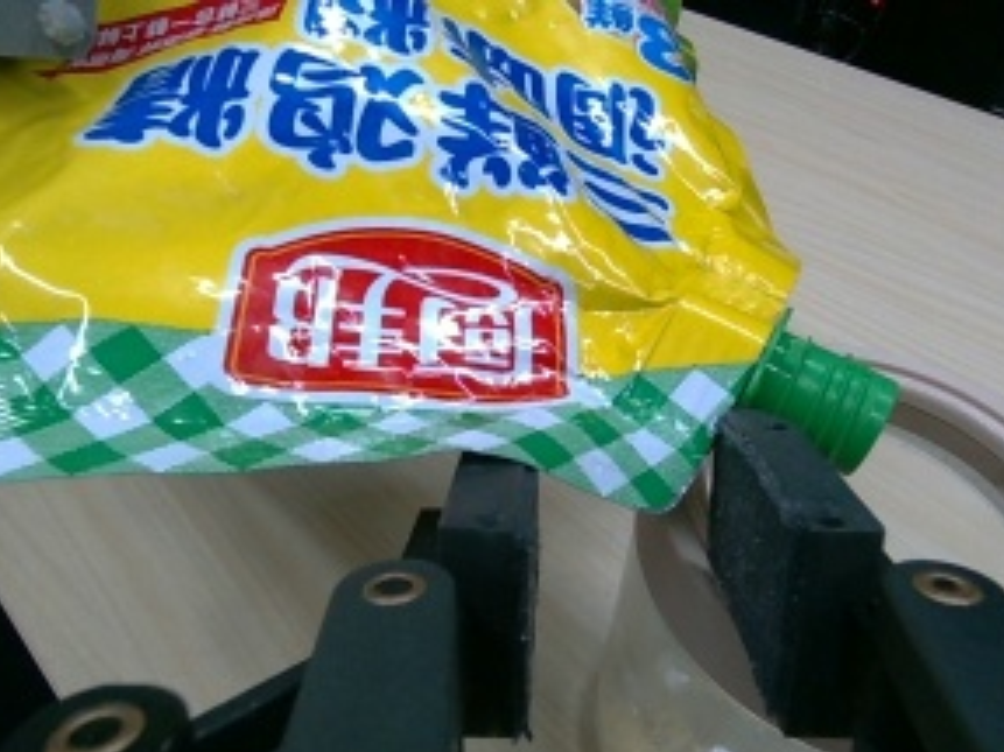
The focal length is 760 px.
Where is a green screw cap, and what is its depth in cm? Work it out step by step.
Location: (813, 386)
Edges: (759, 361), (879, 433)
Size in the image = √((879 - 759)² + (433 - 361)²) = 140 px
Actual size ≈ 1.9 cm
Distance = focal length × actual size / size in the image = 760 × 1.9 / 140 = 10.3 cm
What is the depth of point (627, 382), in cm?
9.5
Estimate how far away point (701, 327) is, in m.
0.098
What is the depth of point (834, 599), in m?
0.075
